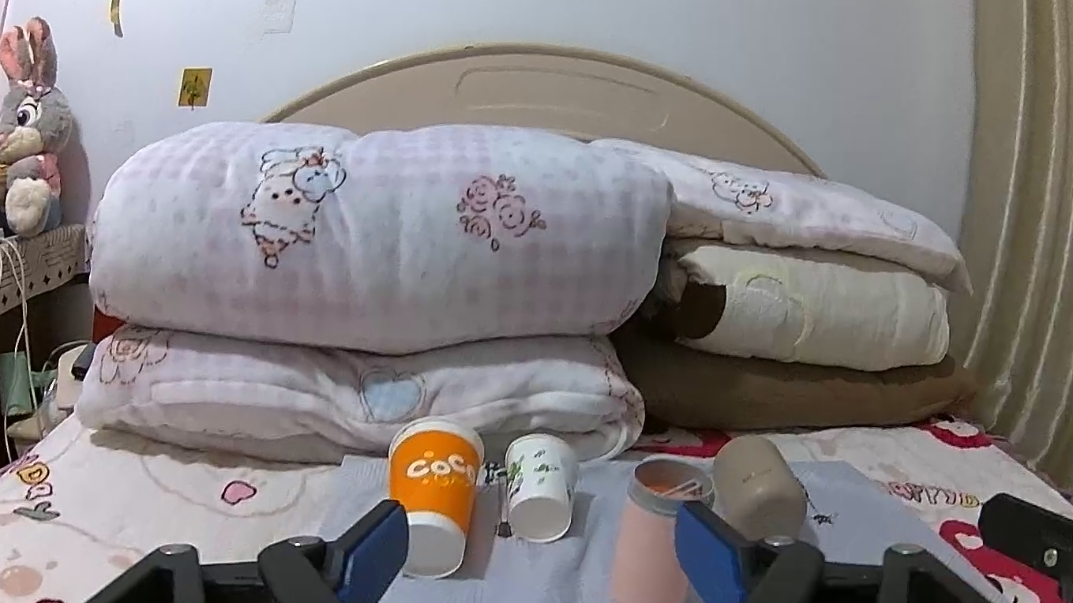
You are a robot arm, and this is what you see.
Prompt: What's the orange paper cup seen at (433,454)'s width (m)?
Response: Approx. 0.069 m

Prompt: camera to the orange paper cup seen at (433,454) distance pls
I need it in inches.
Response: Approx. 19.1 in

